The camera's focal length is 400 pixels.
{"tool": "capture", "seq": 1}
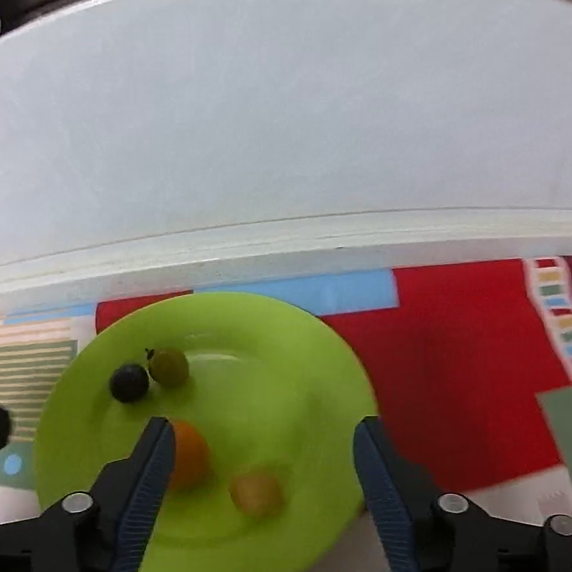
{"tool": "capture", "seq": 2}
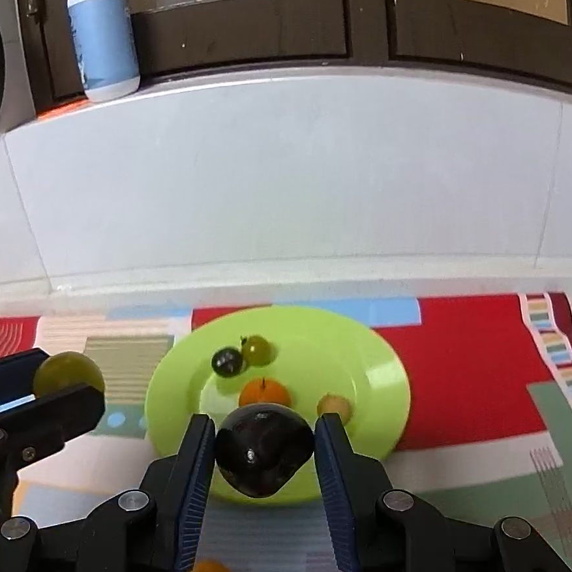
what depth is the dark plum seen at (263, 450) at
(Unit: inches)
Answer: approximately 4.2 in
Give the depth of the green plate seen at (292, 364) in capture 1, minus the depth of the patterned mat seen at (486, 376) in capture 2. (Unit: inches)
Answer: -2.6 in
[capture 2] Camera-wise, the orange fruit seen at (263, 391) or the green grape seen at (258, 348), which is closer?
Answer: the orange fruit
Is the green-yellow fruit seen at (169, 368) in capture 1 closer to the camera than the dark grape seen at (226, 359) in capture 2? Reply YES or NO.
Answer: YES
